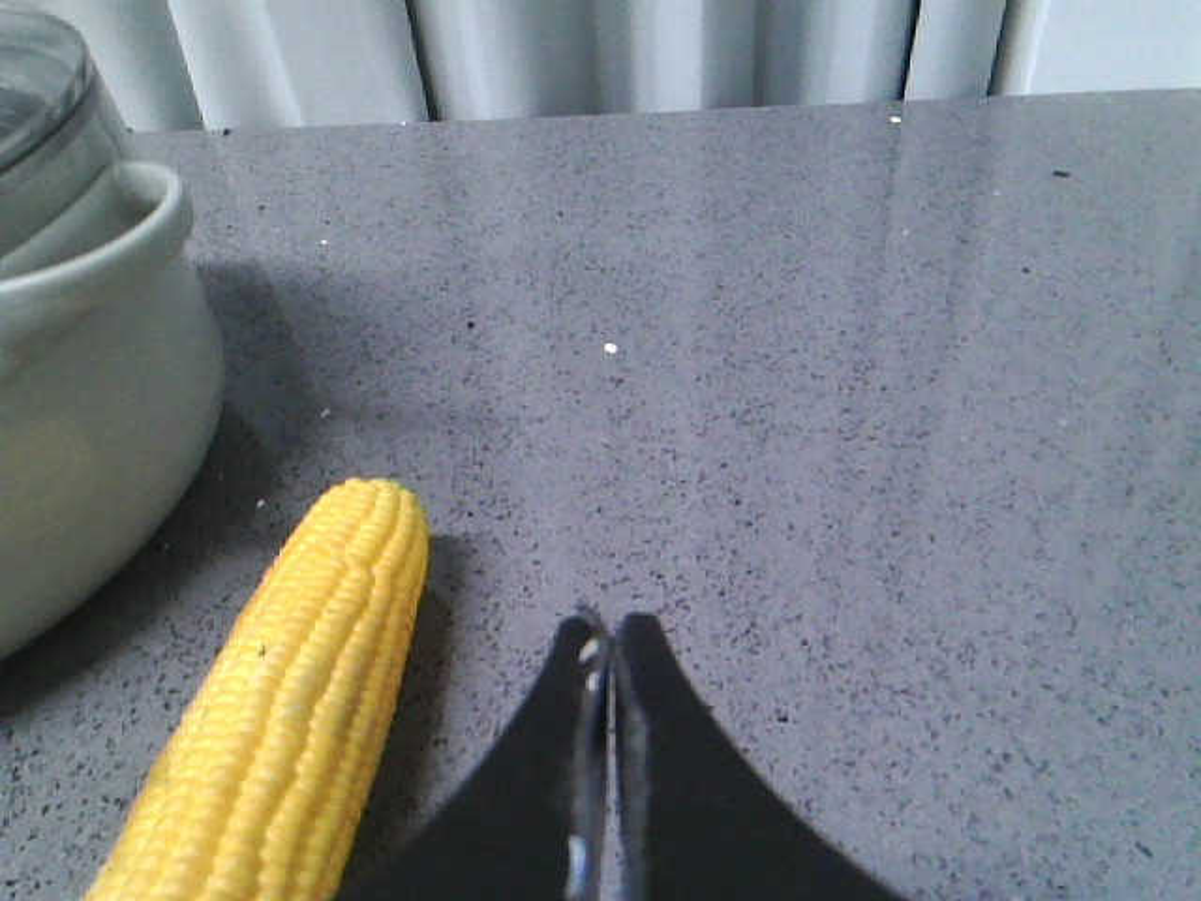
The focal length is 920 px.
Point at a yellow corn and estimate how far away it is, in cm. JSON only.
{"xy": [248, 808], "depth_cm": 19.6}
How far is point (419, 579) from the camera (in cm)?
27.1
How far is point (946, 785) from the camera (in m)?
0.239
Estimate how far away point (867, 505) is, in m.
0.316
